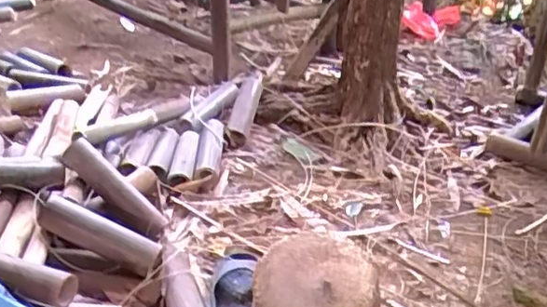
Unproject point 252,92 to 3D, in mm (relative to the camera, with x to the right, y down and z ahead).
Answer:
(-73, -217, 2204)

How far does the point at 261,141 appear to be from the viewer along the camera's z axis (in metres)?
2.010

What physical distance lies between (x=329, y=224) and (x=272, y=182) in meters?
0.249

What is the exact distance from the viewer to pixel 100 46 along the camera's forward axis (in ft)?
8.638

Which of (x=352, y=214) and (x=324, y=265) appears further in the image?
(x=352, y=214)

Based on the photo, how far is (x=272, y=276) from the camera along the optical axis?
1261mm

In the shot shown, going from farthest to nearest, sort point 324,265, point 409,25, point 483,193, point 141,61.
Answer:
point 409,25 → point 141,61 → point 483,193 → point 324,265

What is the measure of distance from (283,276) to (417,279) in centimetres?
40.1

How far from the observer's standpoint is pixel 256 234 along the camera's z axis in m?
1.602

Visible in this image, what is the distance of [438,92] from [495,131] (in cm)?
36.0

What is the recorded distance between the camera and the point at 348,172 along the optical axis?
1867 mm

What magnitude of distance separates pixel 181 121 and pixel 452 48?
4.650ft

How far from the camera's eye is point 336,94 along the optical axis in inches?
80.99

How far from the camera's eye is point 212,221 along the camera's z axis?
1.663 meters

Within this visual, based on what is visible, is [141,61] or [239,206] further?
[141,61]

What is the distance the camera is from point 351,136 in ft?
6.330

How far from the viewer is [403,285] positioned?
1.470 metres

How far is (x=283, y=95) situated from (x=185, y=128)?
14.67 inches

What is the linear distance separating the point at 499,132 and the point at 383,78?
1.788 feet

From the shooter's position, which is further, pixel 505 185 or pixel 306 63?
pixel 306 63

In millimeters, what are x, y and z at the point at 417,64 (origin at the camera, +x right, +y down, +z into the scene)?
(619, -382, 2642)

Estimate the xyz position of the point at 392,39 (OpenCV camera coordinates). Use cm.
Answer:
(35.1, -33.6, 181.7)

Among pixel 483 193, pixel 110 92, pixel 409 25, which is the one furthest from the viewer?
pixel 409 25
